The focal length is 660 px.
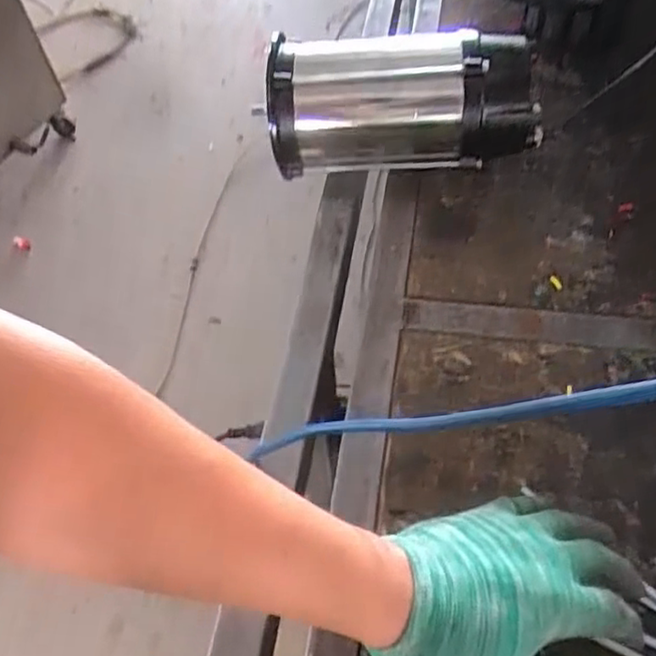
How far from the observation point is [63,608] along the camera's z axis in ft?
4.25

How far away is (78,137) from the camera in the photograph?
84.39 inches

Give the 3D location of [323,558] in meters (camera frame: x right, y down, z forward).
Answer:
(-0.002, 0.114, 0.327)

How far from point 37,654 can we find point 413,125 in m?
1.21

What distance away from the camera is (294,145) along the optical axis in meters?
0.69

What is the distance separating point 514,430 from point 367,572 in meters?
0.23

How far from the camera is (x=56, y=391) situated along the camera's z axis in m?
0.28

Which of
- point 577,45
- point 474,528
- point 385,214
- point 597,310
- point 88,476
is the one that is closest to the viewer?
point 88,476

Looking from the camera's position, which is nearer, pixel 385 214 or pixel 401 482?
pixel 401 482

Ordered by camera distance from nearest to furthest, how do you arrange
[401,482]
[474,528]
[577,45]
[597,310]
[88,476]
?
1. [88,476]
2. [474,528]
3. [401,482]
4. [597,310]
5. [577,45]

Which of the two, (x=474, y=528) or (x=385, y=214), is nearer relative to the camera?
(x=474, y=528)

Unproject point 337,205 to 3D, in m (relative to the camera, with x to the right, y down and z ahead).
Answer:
(0.011, -0.132, 0.714)

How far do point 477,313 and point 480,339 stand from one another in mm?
28

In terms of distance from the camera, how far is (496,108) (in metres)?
0.64

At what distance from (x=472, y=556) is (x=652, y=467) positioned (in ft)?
0.67

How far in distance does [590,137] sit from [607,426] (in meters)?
0.36

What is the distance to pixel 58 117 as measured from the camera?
2.17 m

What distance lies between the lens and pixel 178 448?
30.2 cm

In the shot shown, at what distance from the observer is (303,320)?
1.899 feet

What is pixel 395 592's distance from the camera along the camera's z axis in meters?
0.34

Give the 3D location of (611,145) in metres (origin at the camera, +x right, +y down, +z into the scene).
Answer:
(0.311, -0.200, 0.724)

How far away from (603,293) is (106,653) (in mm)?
1124

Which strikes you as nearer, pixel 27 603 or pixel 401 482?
pixel 401 482
